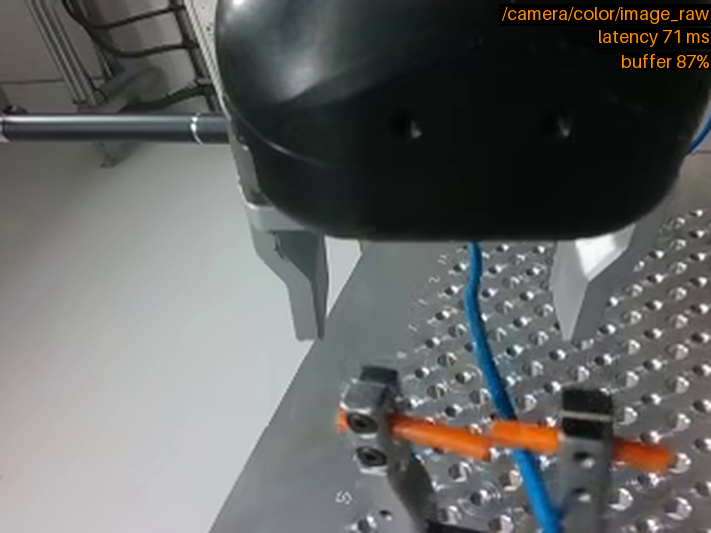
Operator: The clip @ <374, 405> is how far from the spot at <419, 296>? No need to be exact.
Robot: 11 inches
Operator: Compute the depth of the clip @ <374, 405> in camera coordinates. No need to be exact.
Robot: 3 inches
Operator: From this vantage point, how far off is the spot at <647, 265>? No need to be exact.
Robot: 14 inches
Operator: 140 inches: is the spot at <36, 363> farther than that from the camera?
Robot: nope
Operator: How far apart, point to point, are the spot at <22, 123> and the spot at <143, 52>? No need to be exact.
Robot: 62 inches
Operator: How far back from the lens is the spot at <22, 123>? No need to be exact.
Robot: 30 inches
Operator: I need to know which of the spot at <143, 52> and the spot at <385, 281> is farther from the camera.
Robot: the spot at <143, 52>
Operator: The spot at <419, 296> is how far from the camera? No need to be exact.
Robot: 14 inches
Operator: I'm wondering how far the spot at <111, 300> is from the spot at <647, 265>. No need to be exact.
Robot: 59 inches
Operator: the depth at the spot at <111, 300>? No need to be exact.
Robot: 65 inches
